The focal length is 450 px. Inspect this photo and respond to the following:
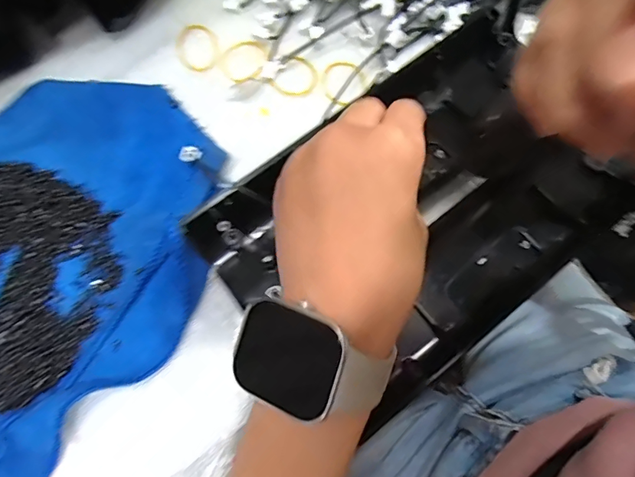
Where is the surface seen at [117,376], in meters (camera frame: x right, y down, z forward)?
(-0.109, 0.076, 0.244)

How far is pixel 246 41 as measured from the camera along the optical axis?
0.291m

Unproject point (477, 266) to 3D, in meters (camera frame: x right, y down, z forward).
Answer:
(0.096, 0.017, 0.268)

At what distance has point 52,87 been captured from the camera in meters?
0.268

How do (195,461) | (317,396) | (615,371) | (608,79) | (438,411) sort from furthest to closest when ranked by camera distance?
(438,411)
(615,371)
(195,461)
(317,396)
(608,79)

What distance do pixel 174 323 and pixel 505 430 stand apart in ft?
0.950

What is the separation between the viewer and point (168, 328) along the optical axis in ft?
0.821

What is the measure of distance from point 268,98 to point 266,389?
0.615ft

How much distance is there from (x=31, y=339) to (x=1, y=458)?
0.060 meters

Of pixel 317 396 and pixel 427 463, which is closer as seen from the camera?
pixel 317 396

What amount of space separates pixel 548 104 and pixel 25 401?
10.63 inches

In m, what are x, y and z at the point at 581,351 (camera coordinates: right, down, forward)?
(0.259, 0.111, 0.439)

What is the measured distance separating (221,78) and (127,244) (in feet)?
0.393

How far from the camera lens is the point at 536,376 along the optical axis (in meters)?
0.432

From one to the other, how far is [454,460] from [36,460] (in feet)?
1.032

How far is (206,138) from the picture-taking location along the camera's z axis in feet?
0.903

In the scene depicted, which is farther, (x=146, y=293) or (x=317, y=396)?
(x=146, y=293)

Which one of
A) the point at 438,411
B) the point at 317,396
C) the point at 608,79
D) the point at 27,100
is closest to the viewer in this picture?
the point at 608,79

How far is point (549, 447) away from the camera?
0.340m

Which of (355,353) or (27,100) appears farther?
(27,100)

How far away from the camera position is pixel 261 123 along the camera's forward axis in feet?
0.933

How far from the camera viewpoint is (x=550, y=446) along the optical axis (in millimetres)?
340

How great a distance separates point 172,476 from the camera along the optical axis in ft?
0.786
